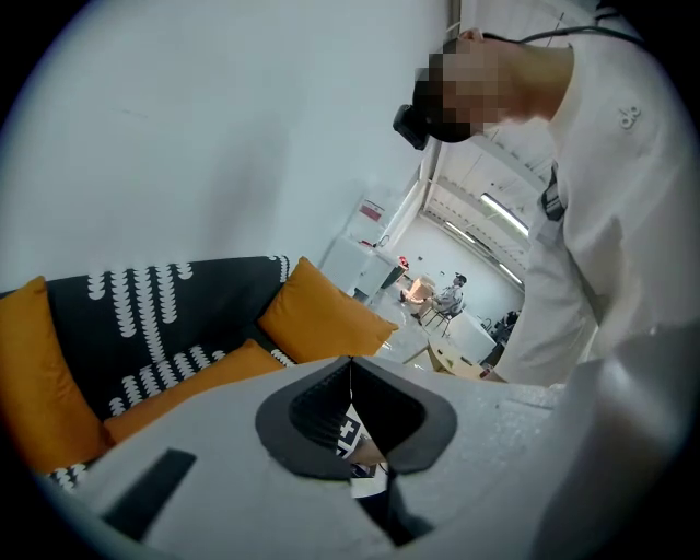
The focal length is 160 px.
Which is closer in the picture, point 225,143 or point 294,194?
point 225,143

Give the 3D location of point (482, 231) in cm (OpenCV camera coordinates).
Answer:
(393.4, -132.7, 400.1)

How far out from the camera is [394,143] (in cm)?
104.5

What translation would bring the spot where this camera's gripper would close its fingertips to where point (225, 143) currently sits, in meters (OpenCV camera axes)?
(-0.338, -0.409, 0.197)

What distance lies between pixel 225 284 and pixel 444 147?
10.128 feet

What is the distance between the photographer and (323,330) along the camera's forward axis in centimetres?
62.4

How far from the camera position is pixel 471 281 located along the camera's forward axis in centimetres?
432.7

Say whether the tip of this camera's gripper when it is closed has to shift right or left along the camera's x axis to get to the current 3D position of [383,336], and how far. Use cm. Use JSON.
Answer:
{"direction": "right", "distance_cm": 12.4}

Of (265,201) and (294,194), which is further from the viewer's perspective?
(294,194)

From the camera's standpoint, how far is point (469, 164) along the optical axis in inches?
83.19

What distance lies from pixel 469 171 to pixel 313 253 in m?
3.177

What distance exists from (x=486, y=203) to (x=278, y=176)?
4112 mm

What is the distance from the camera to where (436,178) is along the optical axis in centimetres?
302.7

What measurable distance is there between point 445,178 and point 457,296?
259.8 centimetres

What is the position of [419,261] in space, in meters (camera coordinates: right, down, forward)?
(2.126, -0.436, 4.767)

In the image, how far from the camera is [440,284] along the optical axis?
459.3cm

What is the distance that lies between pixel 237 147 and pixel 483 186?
372.9 centimetres

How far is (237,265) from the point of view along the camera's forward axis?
0.580m

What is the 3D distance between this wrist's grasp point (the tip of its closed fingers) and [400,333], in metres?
2.722

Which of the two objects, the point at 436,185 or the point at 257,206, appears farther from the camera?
the point at 436,185

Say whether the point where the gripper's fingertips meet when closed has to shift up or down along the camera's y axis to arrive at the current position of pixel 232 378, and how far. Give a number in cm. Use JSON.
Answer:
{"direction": "down", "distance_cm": 23.5}

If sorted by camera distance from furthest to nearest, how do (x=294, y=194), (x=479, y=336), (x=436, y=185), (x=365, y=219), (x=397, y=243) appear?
(x=397, y=243) → (x=436, y=185) → (x=479, y=336) → (x=365, y=219) → (x=294, y=194)

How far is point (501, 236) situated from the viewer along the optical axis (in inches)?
134.36

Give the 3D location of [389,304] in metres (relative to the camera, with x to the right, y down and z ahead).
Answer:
(0.838, 0.584, 3.317)

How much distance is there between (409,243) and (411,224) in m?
0.583

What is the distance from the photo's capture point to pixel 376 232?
3.810 feet

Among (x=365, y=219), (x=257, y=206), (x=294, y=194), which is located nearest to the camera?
(x=257, y=206)
